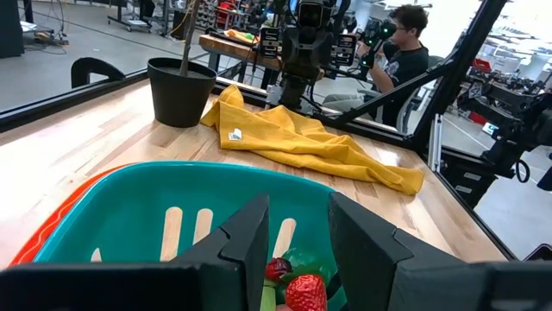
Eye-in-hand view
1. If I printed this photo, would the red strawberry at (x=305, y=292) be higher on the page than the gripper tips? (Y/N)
N
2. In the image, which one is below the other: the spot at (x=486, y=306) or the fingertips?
the spot at (x=486, y=306)
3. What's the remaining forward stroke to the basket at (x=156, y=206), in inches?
~4.3in
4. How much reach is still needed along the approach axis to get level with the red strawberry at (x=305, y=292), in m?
~0.061m
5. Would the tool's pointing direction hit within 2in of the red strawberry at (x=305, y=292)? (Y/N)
N
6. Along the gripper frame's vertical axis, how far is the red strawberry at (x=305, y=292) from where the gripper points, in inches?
4.2in down
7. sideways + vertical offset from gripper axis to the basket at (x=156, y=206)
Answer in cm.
11.2cm left; 6.2cm down
